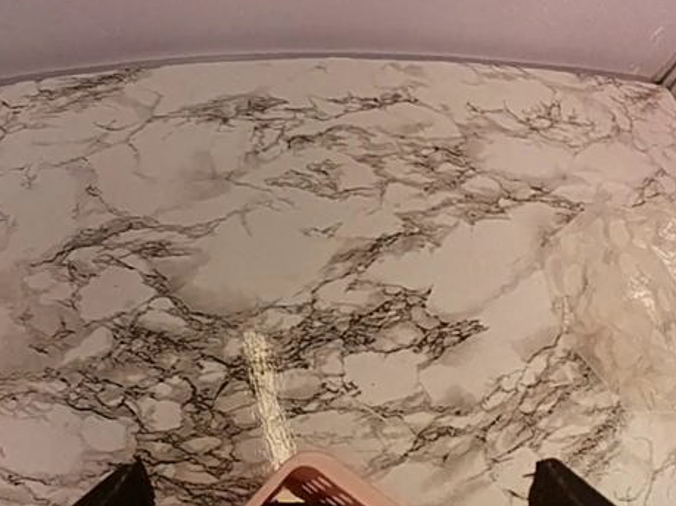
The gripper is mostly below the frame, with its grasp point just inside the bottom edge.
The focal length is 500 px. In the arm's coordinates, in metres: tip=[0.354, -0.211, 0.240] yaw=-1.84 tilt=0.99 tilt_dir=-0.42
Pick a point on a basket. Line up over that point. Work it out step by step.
Basket: at (314, 477)
Spot straight below the gripper: (271, 501)
Offset right in the picture ~ 0.022 m
Offset up in the picture ~ 0.013 m
Picture right, in the arm's axes = (cos(yaw), sin(yaw)) = (cos(-1.84), sin(-1.84)) = (-0.266, -0.964)
Picture up, in the arm's axes = (-sin(yaw), cos(yaw)) = (0.964, -0.266)
Move = offset right * picture right + offset up * picture up = 0.022 * (-0.266, -0.964) + 0.013 * (0.964, -0.266) = (0.007, -0.025) m
Goal = tip + move = (0.354, -0.211) + (0.007, -0.025) = (0.361, -0.236) m
Distance to move = sqrt(0.007**2 + (-0.025)**2) = 0.026 m
Lined up to begin with (within 0.02 m)? 0.026 >= 0.02, so no
